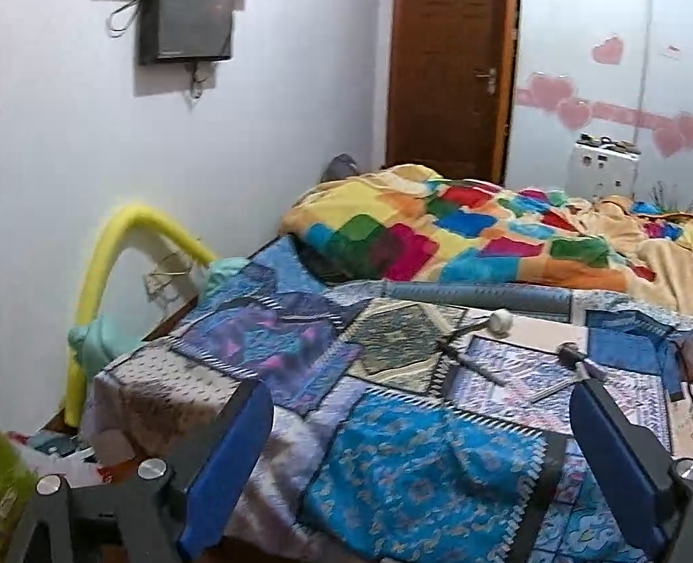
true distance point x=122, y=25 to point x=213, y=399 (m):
1.1
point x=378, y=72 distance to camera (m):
2.8
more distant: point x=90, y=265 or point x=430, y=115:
point x=430, y=115
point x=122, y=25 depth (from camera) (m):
0.9
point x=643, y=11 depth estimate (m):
1.5
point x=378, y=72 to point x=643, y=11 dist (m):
1.9
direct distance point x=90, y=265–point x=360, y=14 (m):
2.3
